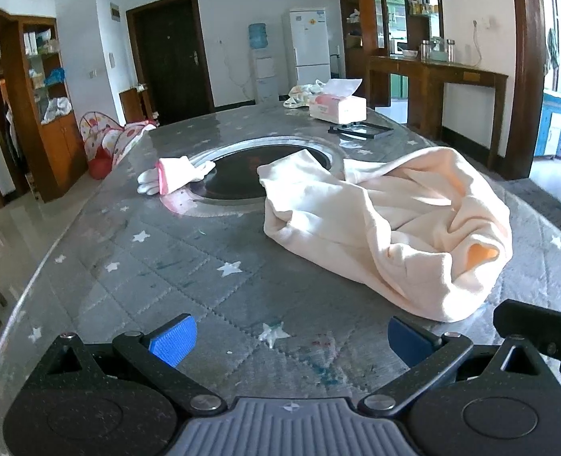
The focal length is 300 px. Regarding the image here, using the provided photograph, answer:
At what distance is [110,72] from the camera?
9.386 feet

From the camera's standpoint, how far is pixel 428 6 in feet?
6.803

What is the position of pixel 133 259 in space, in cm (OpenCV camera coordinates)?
(-17.2, 3.4, 31.5)

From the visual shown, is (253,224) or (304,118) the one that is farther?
(304,118)

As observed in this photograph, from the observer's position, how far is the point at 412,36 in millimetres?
2418

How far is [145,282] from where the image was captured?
277 mm

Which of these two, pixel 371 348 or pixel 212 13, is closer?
pixel 371 348

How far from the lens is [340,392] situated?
0.164 meters

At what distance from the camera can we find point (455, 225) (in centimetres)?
22.9

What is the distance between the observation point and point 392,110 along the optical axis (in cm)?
351.1

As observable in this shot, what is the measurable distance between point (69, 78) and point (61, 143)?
2.917ft

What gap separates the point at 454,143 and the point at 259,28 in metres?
3.090

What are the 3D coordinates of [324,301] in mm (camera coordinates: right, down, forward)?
(35, 58, 231)

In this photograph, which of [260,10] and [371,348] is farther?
[260,10]

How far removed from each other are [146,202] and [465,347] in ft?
1.508

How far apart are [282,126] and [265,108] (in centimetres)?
26.6

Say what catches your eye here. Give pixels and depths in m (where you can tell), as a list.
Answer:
- round inset (251,175): 0.468 m
- crumpled cream garment (386,223)
- small white-and-pink cloth (170,175): 0.437 m
- tissue box (337,107): 0.617 m
- grey star-patterned table (178,268): 0.291 m

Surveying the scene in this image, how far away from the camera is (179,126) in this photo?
2.920 feet
